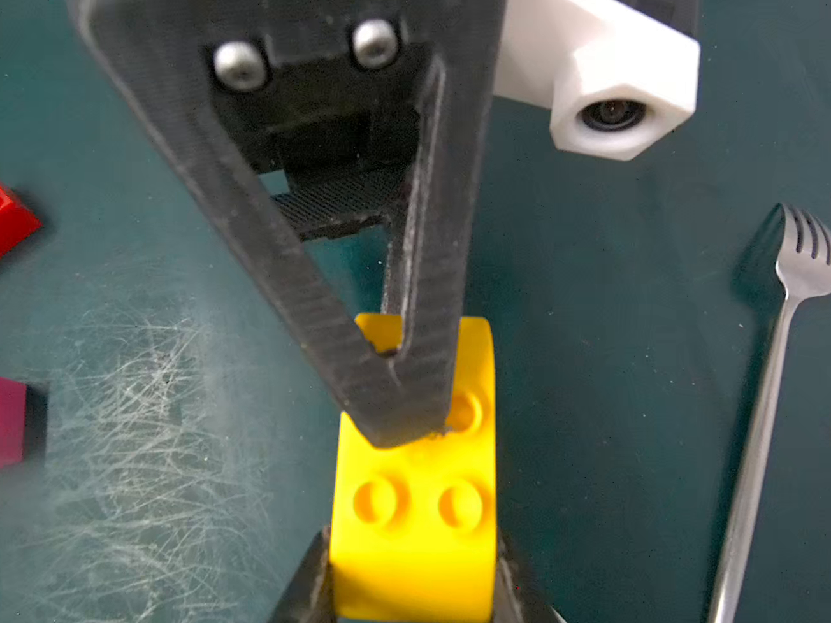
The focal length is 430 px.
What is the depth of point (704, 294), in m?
0.210
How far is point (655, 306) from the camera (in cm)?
20.7
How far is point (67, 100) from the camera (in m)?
0.246
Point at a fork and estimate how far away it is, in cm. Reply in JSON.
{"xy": [809, 257], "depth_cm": 20.3}
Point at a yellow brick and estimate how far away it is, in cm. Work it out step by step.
Location: (413, 512)
Edges: (337, 468), (494, 472)
Span in the image = sqrt((494 - 337)^2 + (472 - 468)^2) = 157 px
True span ≈ 3.2 cm
Distance from the camera = focal length * true span / span in the image = 430 * 3.2 / 157 = 8.8 cm
